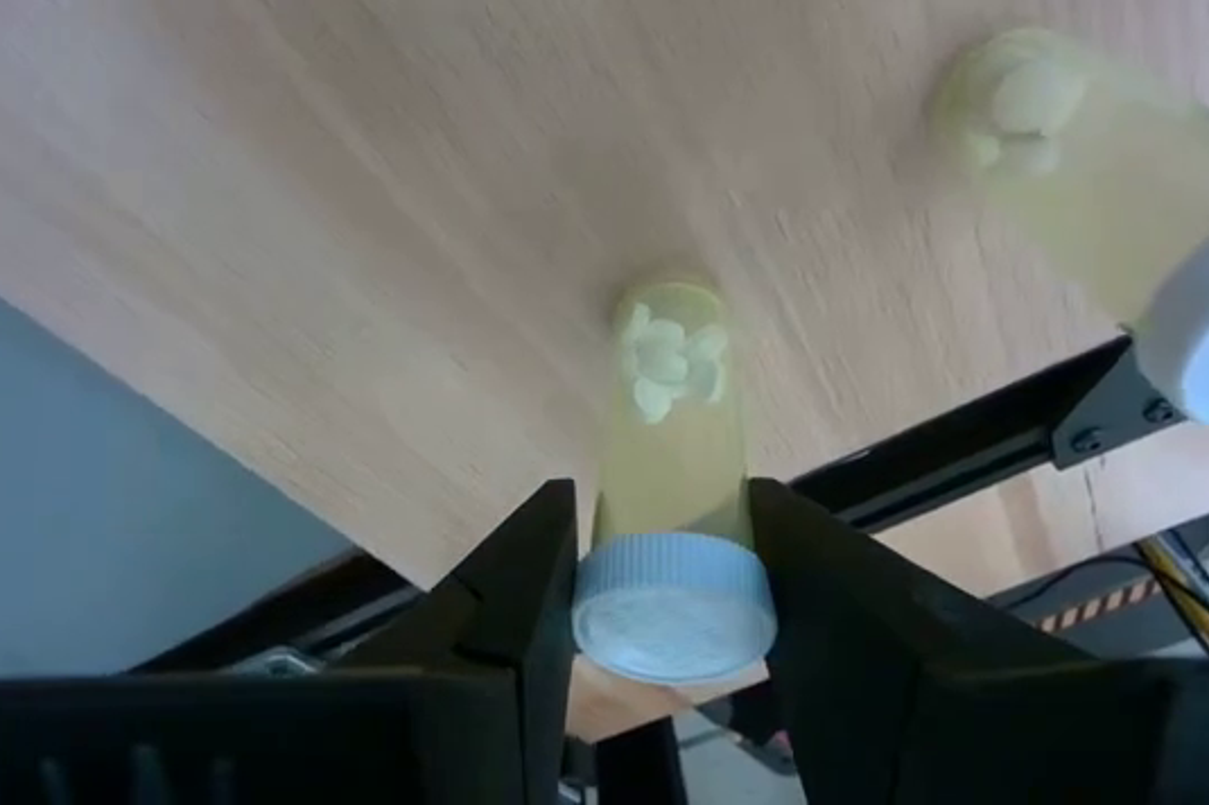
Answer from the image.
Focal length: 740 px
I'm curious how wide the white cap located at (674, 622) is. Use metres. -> Roughly 0.023 m
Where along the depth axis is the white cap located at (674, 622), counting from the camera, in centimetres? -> Roughly 8.6 cm
